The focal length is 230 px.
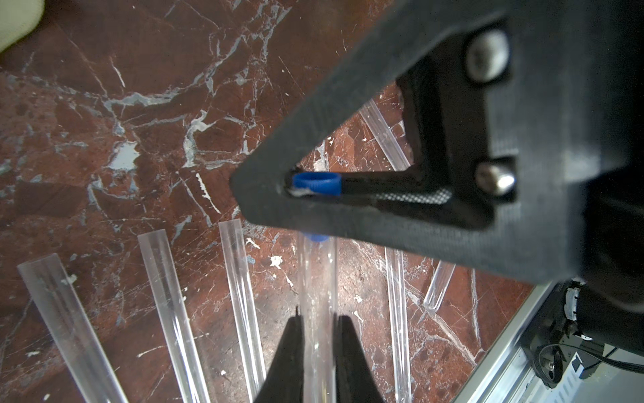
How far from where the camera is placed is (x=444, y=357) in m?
0.231

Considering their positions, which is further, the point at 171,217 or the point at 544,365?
the point at 544,365

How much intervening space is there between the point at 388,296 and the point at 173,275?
0.583 ft

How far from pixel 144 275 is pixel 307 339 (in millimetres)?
133

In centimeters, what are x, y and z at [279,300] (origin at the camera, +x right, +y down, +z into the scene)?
(-3.3, 7.4, 18.0)

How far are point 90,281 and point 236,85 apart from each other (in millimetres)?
160

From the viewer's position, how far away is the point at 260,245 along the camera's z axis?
0.584ft

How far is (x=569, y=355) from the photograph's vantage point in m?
0.273

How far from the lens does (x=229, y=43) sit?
179mm

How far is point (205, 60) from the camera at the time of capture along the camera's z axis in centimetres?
17.3

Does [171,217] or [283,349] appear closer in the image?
[283,349]

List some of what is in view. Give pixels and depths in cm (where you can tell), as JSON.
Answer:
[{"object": "tabletop", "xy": [104, 104], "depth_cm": 15.1}, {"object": "test tube", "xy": [317, 279]}]

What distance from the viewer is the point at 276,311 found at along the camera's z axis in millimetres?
179

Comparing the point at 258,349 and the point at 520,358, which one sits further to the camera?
the point at 520,358

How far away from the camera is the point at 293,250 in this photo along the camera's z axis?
0.611ft

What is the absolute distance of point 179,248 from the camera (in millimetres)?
160

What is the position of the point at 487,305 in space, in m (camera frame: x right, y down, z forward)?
(0.187, 0.111, 0.254)

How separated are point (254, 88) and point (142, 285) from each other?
15.7 centimetres
